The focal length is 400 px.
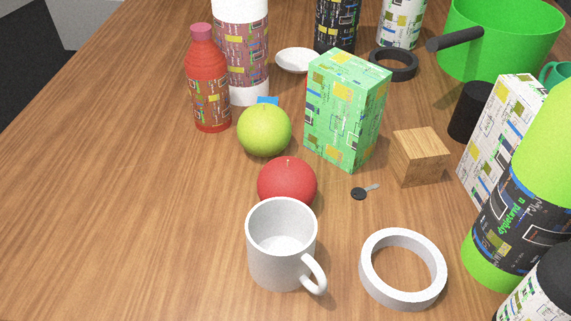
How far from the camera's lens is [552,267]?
341 millimetres

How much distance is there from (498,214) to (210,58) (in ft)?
1.37

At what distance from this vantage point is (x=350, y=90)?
20.01 inches

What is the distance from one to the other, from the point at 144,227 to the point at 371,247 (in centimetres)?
29.0

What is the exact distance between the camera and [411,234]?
1.612 ft

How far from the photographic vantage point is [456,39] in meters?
0.64

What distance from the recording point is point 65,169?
23.32 inches

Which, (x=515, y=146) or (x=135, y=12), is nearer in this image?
(x=515, y=146)

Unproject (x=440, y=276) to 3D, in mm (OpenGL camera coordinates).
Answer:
(175, -131, -450)

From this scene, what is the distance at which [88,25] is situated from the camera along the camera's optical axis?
246.0 centimetres

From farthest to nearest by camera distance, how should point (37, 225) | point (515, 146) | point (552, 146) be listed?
point (37, 225) > point (515, 146) > point (552, 146)

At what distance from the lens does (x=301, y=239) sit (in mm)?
496

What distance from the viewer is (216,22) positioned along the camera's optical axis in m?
0.62

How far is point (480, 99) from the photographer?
595 mm

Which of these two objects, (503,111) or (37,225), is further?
(37,225)

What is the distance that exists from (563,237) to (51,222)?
0.59m

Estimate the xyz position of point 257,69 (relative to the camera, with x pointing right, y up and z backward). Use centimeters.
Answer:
(-4.8, 15.3, -66.8)

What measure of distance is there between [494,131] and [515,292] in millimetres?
201

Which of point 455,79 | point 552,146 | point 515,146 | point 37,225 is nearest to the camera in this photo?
point 552,146

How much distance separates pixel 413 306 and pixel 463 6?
66.6 cm

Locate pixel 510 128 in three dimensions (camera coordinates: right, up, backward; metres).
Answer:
(0.266, 0.038, -0.472)

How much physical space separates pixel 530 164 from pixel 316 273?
8.89 inches

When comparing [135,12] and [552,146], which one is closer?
[552,146]
